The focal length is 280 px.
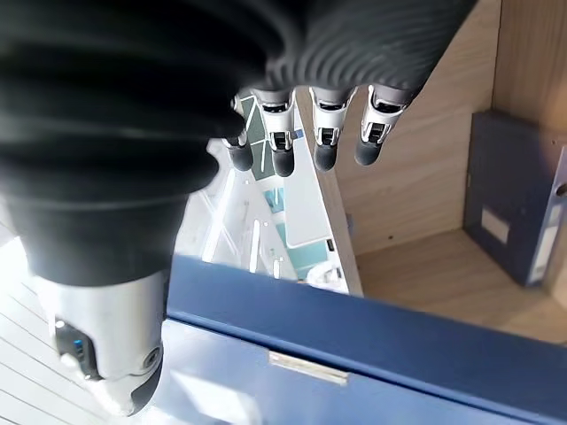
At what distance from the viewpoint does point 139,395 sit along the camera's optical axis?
0.305ft

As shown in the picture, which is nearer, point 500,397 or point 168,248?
point 168,248

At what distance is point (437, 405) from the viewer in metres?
0.129

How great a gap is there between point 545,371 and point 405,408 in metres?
0.063

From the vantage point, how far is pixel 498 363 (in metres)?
0.121

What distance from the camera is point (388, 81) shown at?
0.086m

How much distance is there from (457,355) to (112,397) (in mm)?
139

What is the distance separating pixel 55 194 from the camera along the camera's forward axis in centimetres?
5.1

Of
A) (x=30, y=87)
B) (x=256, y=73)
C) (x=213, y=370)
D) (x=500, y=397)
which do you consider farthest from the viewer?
(x=213, y=370)

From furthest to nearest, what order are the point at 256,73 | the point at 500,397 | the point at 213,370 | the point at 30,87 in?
the point at 213,370 > the point at 500,397 > the point at 256,73 > the point at 30,87

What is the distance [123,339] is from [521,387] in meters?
0.156

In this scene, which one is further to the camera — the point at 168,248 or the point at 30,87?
the point at 168,248

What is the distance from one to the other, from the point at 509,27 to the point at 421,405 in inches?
23.95

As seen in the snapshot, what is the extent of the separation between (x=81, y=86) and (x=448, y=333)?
0.162 metres

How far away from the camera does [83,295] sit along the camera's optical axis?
0.066m

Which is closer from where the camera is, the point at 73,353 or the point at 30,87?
the point at 30,87

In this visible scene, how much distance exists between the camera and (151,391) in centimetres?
9.8

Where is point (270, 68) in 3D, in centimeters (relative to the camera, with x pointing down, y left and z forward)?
(-3.8, 0.0, 6.8)

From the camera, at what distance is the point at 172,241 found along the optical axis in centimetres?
7.3

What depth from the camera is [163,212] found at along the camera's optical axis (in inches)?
2.51

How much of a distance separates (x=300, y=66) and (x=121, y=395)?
0.110m

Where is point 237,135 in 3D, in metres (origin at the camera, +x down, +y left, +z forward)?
(-0.026, 0.009, 0.081)

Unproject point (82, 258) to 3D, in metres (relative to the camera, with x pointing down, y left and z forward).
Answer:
(0.007, 0.040, 0.060)
